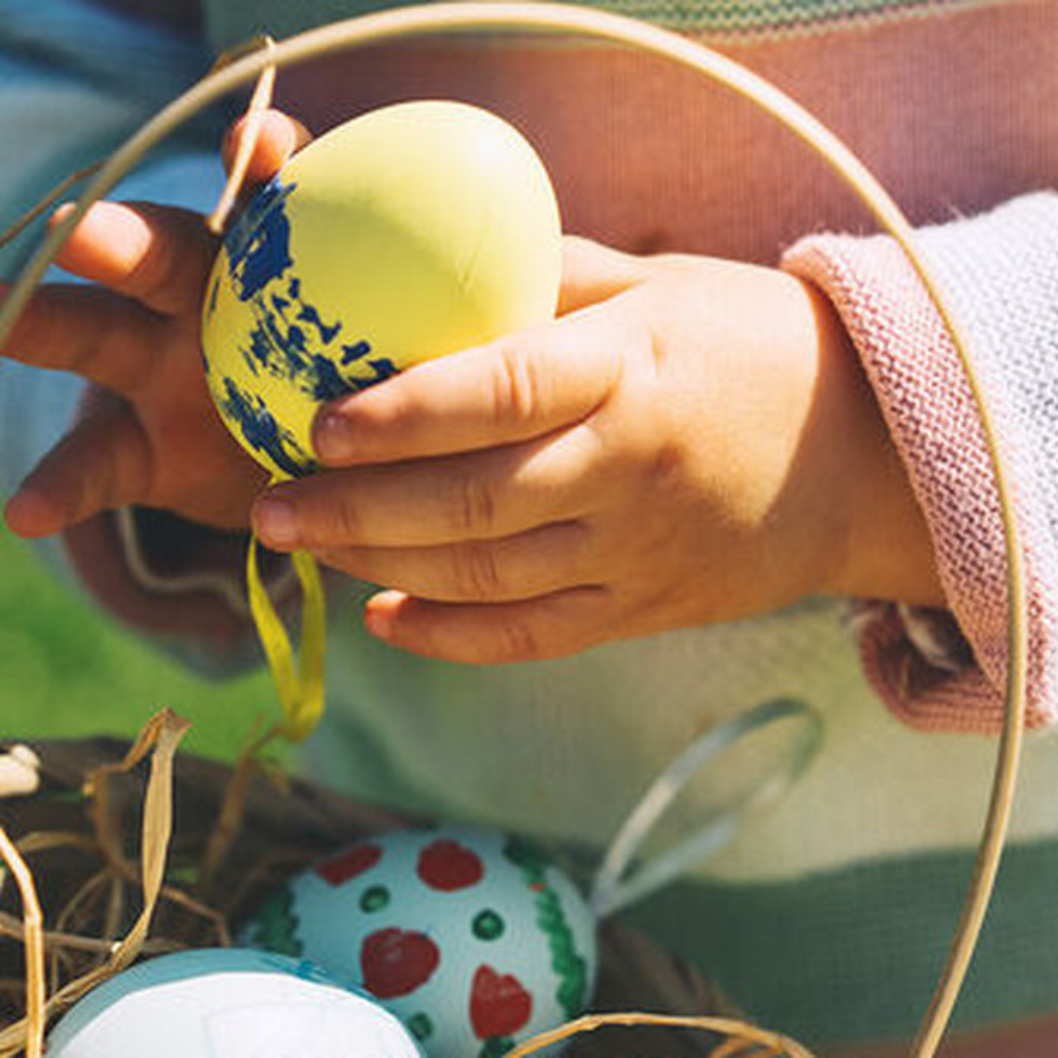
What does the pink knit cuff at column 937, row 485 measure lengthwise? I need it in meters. about 0.079 meters
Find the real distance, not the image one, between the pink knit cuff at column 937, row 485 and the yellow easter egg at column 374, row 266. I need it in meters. about 0.094 meters
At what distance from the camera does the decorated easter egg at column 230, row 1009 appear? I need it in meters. about 0.411 meters
